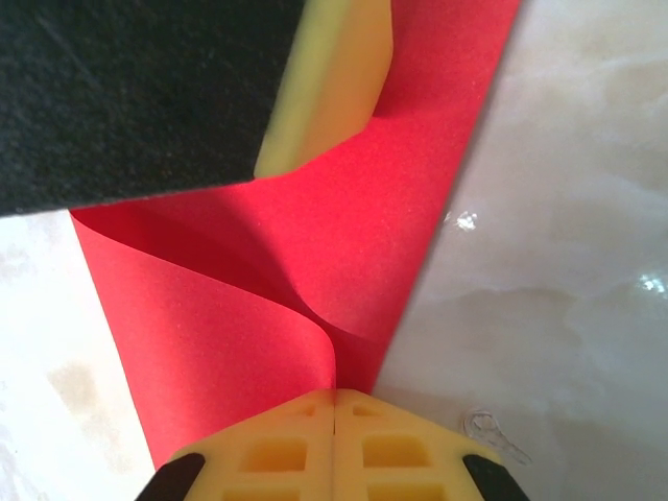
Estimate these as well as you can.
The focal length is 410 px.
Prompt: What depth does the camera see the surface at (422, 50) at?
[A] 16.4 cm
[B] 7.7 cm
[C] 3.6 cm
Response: [B]

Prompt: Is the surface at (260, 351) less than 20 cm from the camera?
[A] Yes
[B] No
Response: [A]

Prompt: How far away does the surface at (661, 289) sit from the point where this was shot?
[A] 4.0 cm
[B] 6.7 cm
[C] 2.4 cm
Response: [B]

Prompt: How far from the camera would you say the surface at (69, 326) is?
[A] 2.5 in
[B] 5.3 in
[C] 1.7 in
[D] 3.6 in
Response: [B]

